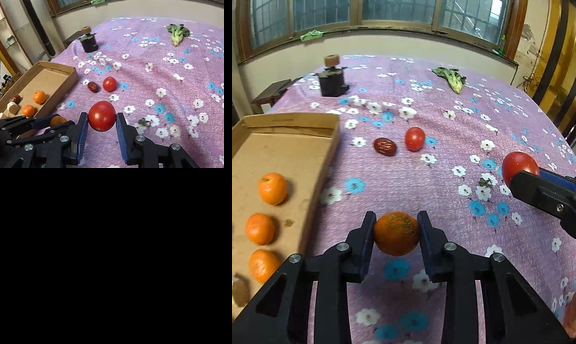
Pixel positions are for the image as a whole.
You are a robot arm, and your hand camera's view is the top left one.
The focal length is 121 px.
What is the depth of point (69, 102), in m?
0.279
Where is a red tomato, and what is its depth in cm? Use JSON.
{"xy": [102, 116], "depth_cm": 11.1}
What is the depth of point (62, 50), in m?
2.001
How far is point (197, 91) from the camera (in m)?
0.166
